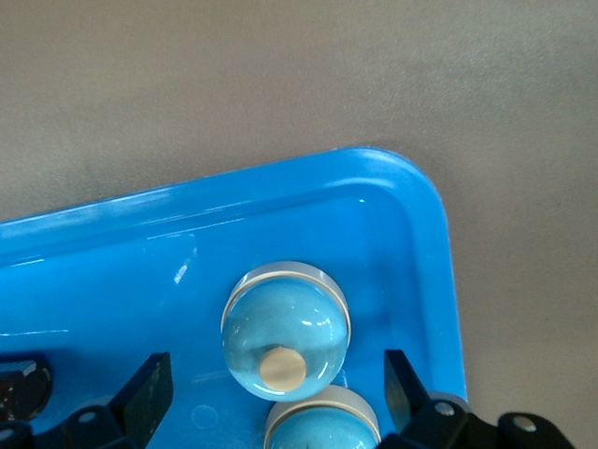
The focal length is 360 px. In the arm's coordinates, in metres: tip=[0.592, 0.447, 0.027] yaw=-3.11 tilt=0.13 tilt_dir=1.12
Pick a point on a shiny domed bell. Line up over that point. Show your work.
Shiny domed bell: pixel (286, 328)
Where the gripper would land: (277, 357)
Offset right in the picture ≈ 0.006 m
Offset up in the picture ≈ 0.019 m
Picture right, in the arm's axes = (cos(yaw), sin(yaw)) = (cos(-3.11), sin(-3.11)) = (-1.000, -0.032)
Picture up, in the arm's axes = (-sin(yaw), cos(yaw)) = (0.032, -1.000)
Move = offset right · picture right + offset up · picture up = 0.006 · (-1.000, -0.032) + 0.019 · (0.032, -1.000) = (-0.005, -0.019) m
New position = tip + move = (0.592, 0.447) + (-0.005, -0.019) = (0.587, 0.428) m
Length of the move = √((-0.005)² + (-0.019)²) = 0.01965 m
Lined up already (within 0.02 m)? 0.01965 < 0.02, so yes
